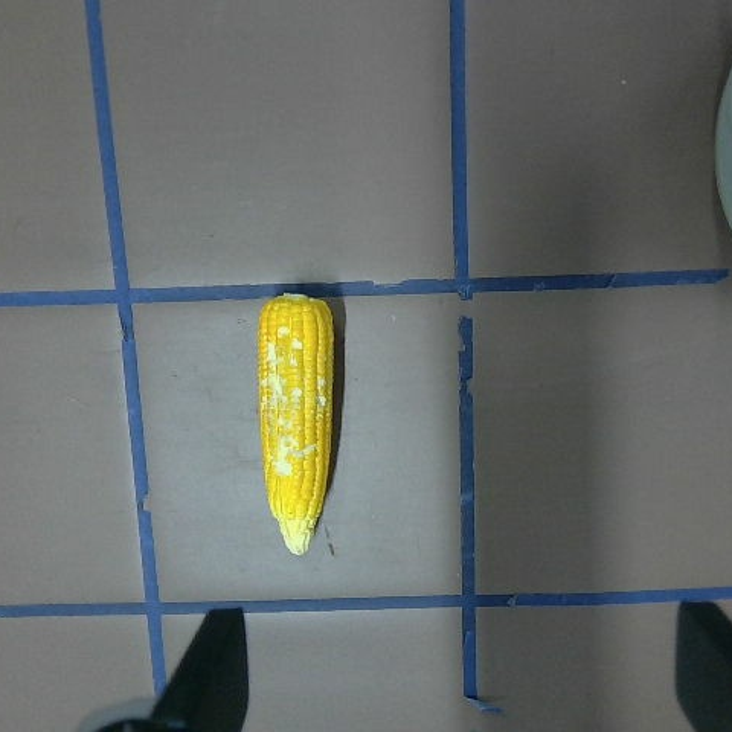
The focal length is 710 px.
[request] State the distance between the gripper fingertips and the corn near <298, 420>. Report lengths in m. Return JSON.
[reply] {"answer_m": 0.312}
